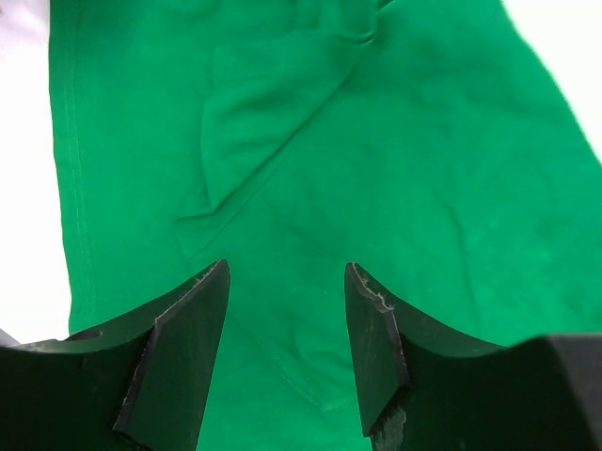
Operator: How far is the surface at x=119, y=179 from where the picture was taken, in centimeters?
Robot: The camera is 26.3 centimeters from the surface at x=119, y=179.
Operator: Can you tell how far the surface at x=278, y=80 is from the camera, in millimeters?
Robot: Around 246 millimeters.
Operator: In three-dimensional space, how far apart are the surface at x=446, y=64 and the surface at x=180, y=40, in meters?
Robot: About 0.178 meters apart.
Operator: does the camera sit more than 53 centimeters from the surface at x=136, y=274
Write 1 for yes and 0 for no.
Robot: 0
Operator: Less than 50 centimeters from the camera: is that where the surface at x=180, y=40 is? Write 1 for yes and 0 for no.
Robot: 1
